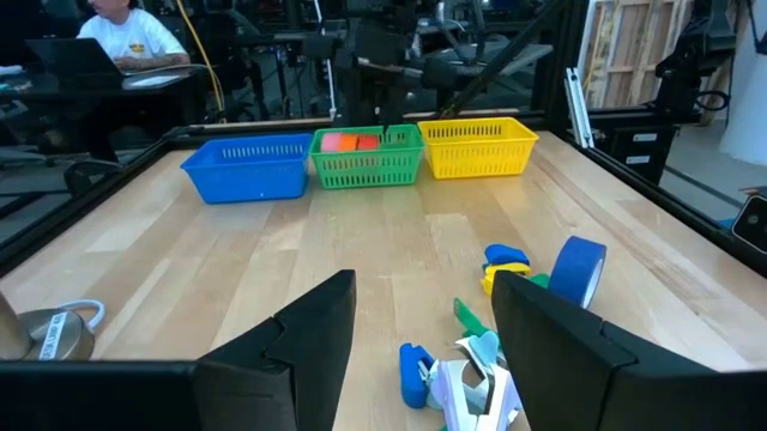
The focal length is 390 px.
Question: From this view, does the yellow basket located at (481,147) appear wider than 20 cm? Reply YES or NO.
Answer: NO

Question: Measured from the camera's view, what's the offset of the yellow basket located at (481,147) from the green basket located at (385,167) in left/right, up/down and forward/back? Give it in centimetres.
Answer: 12.8 cm right, 2.7 cm up, 0.9 cm forward

